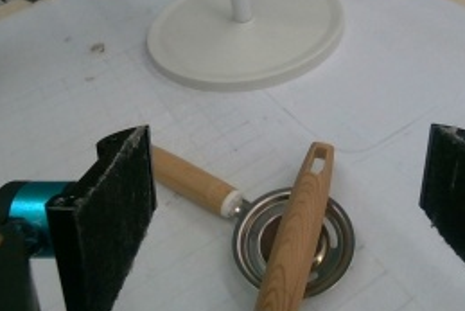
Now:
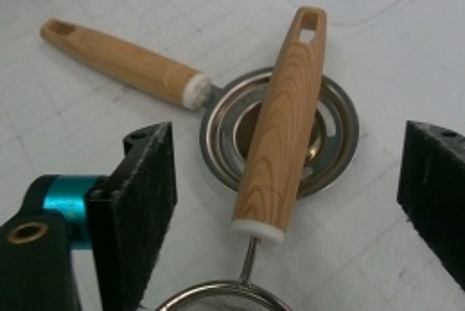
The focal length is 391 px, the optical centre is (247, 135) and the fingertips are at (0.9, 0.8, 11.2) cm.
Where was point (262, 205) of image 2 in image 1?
[276, 302]
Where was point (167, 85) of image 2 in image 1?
[209, 198]
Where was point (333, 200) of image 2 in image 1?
[333, 300]
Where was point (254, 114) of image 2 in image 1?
[274, 225]
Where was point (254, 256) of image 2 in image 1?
out of view
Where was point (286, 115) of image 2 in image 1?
[298, 233]
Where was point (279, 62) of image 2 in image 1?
[295, 187]
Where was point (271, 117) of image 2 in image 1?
[287, 233]
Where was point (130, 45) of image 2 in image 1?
[180, 160]
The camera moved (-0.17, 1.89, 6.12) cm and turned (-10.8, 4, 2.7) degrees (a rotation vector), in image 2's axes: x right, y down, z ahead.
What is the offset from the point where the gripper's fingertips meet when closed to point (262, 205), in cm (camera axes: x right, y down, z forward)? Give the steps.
In image 1: (276, 302)
Lens distortion: small, but the parallax is too slight for a reliable depth
Estimated depth ≈ 13.9 cm
Right of the camera = (x − centre x) × depth ÷ focal length = (262 − 247) × 13.9 ÷ 391 = 0.5 cm
Down from the camera = (y − centre y) × depth ÷ focal length = (205 − 135) × 13.9 ÷ 391 = 2.5 cm
From the fingertips = (right, down, depth) − fingertips = (0.5, 2.5, 13.9) − (0.9, 0.8, 11.2) = (-0.4, 1.7, 2.7) cm
Between the fingers? no
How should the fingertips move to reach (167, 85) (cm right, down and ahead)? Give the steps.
In image 1: (209, 198)
Lens distortion: small
Corrected for the turn = (209, 198) rotated by (10.8, -4, -2.7) degrees = (183, 126)
Shift in y = 126 − 85 = 41 px
Pixels from centre = 126 − 135 = -9 px
Depth = (focal length × move down − pixels from centre × move ahead) ÷ shift = (391 × 1.89 − (-9) × 6.12) ÷ 41 = (738.99 − (-55.08)) ÷ 41 = 794.07 ÷ 41 = 19.4 cm
Right of the camera = (x − centre x) × depth ÷ focal length = (167 − 247) × 19.4 ÷ 391 = -4.0 cm
Down from the camera = (y − centre y) × depth ÷ focal length = (85 − 135) × 19.4 ÷ 391 = -2.5 cm
From the fingertips = (right, down, depth) − fingertips = (-4.0, -2.5, 19.4) − (0.9, 0.8, 11.2) = (-4.9, -3.3, 8.2) cm
Between the fingers? no
